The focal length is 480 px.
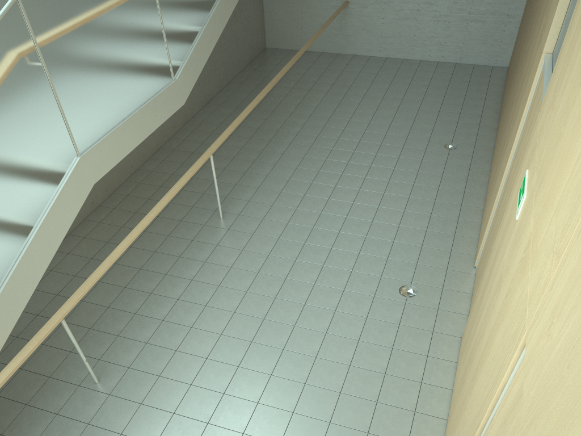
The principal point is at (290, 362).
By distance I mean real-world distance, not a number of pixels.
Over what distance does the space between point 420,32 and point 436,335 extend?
7.16m

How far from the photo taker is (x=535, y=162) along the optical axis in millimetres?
2650

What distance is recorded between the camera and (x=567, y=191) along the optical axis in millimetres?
1723

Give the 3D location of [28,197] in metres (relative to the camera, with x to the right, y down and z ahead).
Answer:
(-1.81, -1.14, 3.34)

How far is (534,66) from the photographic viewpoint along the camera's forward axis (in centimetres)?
402

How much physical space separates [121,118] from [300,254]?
224cm

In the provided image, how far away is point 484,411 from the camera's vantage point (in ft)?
7.55

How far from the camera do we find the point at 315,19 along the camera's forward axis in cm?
917

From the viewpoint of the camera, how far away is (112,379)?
439 cm

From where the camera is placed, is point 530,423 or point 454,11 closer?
point 530,423

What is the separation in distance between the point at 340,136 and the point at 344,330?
4.02 m

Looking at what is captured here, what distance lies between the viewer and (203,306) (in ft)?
16.3

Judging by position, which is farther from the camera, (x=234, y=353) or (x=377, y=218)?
(x=377, y=218)

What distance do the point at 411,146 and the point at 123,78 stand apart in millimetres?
4400

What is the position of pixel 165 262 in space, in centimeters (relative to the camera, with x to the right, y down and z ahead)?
(-141, -113, 545)

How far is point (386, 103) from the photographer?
793 cm

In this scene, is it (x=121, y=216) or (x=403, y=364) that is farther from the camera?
(x=121, y=216)

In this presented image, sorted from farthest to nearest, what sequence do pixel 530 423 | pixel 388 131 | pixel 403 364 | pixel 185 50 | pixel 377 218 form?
pixel 388 131 → pixel 377 218 → pixel 185 50 → pixel 403 364 → pixel 530 423

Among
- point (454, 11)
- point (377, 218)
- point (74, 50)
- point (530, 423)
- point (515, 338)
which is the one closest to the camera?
point (530, 423)

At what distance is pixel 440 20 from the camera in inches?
336

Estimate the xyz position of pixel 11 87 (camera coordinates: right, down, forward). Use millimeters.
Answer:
(-1752, -1724, 3022)

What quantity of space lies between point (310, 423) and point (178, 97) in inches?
134

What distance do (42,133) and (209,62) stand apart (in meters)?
5.72
